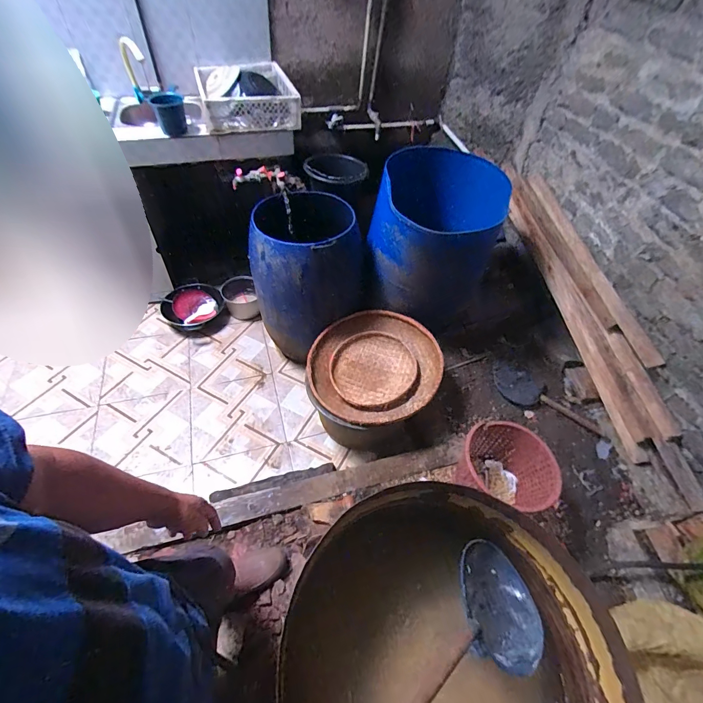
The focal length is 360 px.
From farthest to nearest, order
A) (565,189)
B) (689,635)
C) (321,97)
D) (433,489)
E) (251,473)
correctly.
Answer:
(321,97)
(565,189)
(251,473)
(689,635)
(433,489)

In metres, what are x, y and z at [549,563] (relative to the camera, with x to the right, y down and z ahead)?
(0.402, 0.432, 0.754)

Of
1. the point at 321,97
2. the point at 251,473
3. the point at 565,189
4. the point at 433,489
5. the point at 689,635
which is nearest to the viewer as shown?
the point at 433,489

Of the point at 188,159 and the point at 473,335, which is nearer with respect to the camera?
the point at 188,159

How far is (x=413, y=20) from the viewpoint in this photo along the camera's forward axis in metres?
1.792

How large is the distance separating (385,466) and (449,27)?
85.84 inches

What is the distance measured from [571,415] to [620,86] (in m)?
1.294

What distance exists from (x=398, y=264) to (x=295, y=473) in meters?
0.957

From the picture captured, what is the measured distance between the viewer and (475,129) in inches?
83.67

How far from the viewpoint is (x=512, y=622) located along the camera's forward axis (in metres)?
0.780

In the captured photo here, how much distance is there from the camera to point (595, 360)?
1.611m

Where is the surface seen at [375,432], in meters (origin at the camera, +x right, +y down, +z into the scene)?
(0.107, 0.364, 1.635)

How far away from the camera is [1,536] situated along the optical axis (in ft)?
0.712

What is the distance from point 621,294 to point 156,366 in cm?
213.6

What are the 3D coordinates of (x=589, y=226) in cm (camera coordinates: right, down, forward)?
(105.2, -55.3, 163.5)

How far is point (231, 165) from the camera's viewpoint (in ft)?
5.274

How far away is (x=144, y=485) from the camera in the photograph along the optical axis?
0.519m

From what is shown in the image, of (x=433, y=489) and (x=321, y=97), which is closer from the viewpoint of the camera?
(x=433, y=489)

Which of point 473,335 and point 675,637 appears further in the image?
point 473,335

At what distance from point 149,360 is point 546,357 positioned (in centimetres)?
196.1

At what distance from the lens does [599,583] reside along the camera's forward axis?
1205mm

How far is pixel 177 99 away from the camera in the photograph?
4.679ft
